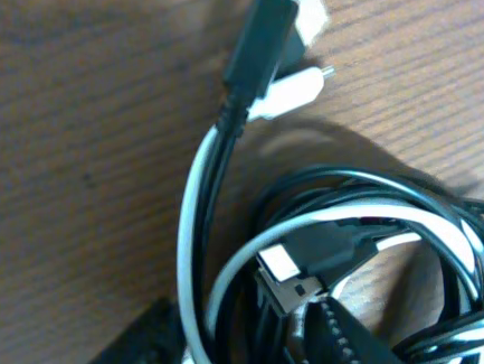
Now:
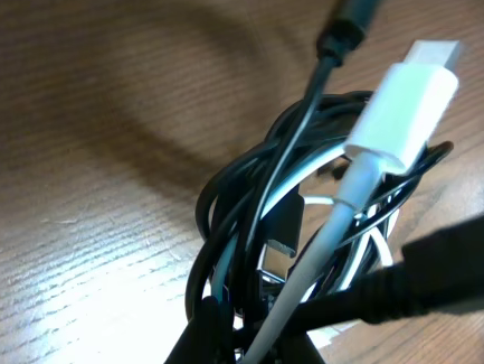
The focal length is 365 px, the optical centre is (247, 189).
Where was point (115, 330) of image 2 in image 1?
out of view
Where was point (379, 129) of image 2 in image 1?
moved
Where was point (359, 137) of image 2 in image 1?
moved
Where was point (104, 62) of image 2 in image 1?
[252, 158]
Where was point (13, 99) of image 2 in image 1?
[129, 222]
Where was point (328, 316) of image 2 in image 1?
on the gripper
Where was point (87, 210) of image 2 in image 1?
out of view
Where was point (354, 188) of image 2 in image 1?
moved
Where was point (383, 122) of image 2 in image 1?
moved
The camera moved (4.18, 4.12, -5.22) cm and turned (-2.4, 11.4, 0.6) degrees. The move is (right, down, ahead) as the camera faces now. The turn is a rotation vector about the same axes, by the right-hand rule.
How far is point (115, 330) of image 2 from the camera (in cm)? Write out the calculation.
Same point in image 1: out of view, so can't triangulate
Estimated depth ≈ 16.9 cm
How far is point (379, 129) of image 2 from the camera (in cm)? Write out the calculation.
Same point in image 1: it moved, so can't triangulate
Estimated depth ≈ 8.0 cm
